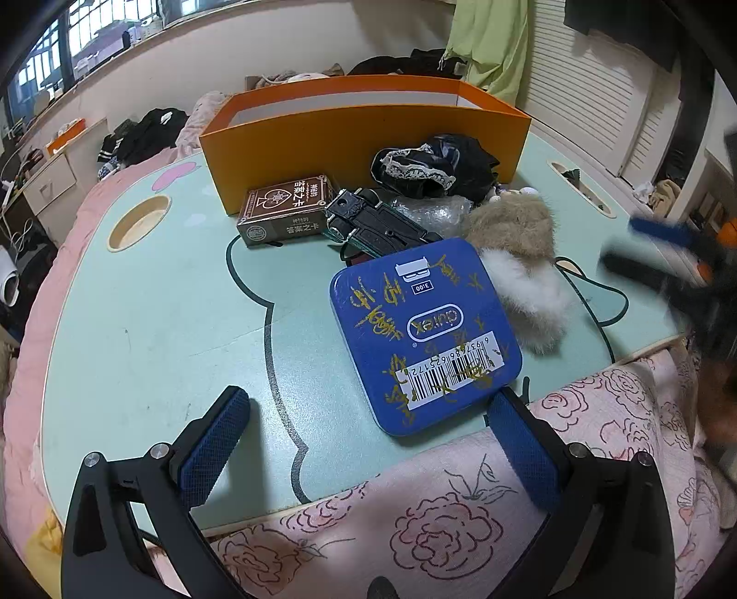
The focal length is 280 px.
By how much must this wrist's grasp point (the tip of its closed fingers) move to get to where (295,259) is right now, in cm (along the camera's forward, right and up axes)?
(3.1, -4.0, 6.4)

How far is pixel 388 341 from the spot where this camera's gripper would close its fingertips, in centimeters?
3.8

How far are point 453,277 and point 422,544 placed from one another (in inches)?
3.86

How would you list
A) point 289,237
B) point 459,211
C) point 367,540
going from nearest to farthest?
point 367,540, point 459,211, point 289,237

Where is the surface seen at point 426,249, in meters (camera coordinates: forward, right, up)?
(0.111, 0.024, 0.024)

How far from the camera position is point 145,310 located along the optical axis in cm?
14.3

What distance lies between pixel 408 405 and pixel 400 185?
4.47 inches

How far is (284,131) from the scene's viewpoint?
0.139 metres

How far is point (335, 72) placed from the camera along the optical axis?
94.0 cm

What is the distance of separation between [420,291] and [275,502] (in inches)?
3.99

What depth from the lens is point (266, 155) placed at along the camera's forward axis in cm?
15.0

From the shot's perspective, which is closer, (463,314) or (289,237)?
(463,314)

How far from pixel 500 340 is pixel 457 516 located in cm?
6.9

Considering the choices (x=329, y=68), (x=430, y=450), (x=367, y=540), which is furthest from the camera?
(x=329, y=68)

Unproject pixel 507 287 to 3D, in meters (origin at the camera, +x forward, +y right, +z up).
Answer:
(0.117, 0.064, 0.010)

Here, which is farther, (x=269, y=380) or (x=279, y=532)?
(x=269, y=380)

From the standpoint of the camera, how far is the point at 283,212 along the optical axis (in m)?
0.154

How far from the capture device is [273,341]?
5.21 inches

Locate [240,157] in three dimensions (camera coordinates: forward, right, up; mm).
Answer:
(145, -76, 93)

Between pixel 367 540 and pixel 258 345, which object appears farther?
pixel 258 345

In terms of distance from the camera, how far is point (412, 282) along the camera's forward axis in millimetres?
107

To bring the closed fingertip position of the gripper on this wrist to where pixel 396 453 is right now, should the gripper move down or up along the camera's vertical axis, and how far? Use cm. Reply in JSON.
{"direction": "down", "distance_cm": 2.2}

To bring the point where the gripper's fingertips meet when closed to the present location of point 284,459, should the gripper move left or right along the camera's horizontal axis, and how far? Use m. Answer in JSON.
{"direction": "left", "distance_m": 0.032}

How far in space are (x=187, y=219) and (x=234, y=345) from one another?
133 mm

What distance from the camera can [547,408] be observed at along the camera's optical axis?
0.319 ft

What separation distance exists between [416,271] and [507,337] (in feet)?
0.152

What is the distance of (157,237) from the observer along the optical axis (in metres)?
0.181
